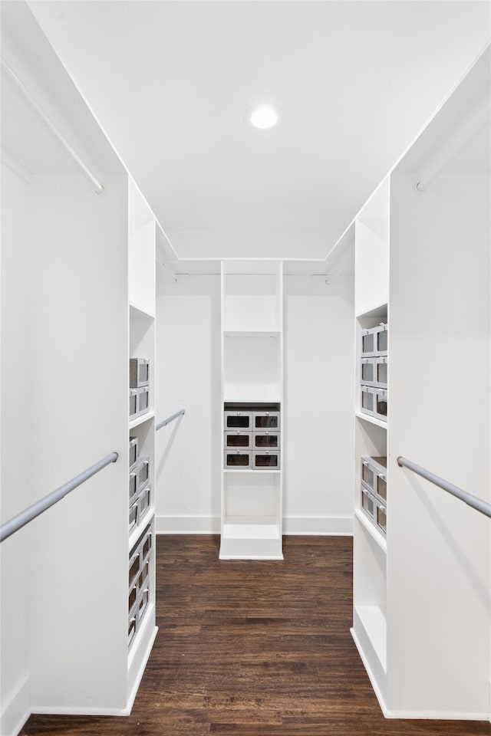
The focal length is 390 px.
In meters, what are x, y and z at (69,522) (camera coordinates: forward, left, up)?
(1.53, 0.69, -0.61)

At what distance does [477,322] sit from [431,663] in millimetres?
1350

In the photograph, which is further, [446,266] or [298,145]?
[298,145]

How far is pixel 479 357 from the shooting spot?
155 cm

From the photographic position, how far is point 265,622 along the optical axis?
2.12m

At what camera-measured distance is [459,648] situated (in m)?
1.53

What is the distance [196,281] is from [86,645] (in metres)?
2.54

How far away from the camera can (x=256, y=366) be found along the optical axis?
322 centimetres

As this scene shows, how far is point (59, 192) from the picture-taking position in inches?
60.4

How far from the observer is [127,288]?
1533 mm

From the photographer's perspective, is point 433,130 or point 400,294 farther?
point 400,294

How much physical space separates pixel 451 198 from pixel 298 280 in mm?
1790

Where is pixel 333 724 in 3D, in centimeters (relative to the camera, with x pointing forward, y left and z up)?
(150, -34, -137)

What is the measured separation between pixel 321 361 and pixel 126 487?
2162mm

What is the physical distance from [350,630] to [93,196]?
2407 millimetres

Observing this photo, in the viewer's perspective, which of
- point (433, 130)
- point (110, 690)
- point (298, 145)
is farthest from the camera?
point (298, 145)

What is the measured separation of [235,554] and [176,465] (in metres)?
0.87

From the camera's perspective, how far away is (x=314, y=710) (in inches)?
61.7

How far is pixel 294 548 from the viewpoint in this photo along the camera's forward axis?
9.87 feet

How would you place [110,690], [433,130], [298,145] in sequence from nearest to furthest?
[433,130]
[110,690]
[298,145]

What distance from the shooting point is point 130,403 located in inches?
65.4

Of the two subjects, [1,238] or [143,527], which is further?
[143,527]

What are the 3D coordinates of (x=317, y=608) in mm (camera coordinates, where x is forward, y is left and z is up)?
(2252, -412, -1383)
